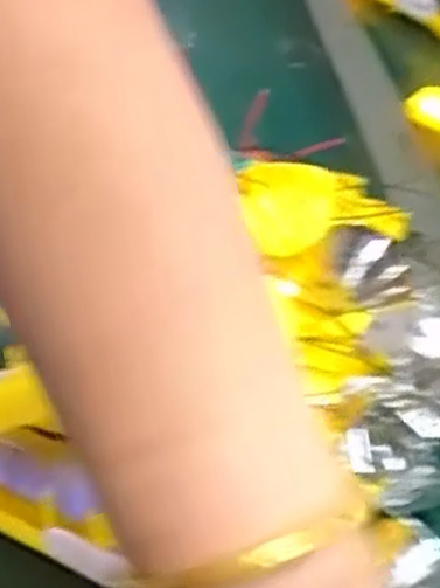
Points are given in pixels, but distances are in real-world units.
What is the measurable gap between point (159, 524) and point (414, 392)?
21.6 centimetres

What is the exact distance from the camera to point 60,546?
34.7 cm

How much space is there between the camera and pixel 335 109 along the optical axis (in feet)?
2.289

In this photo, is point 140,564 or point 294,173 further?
point 294,173

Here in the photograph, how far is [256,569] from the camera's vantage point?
0.197 meters

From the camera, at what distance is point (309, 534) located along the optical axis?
7.80 inches

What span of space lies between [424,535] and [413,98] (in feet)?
1.356

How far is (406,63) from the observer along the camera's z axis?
88.5 centimetres

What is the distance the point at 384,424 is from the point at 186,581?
7.68 inches

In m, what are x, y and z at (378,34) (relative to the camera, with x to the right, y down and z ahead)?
(0.158, -0.259, 0.898)

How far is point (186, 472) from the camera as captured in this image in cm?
19.8

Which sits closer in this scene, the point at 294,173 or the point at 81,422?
the point at 81,422

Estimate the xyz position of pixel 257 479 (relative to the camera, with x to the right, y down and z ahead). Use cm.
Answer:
(0.8, 3.9, 19.8)

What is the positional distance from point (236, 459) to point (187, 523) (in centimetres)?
1.7

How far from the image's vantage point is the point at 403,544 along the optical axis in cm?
35.7

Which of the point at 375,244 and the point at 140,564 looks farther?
the point at 375,244

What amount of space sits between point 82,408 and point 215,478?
34 millimetres

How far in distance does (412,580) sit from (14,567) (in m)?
0.157

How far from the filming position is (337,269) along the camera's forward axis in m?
0.389

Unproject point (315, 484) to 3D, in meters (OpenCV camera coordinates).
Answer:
(0.020, 0.040, 0.199)

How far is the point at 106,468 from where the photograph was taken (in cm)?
20.3
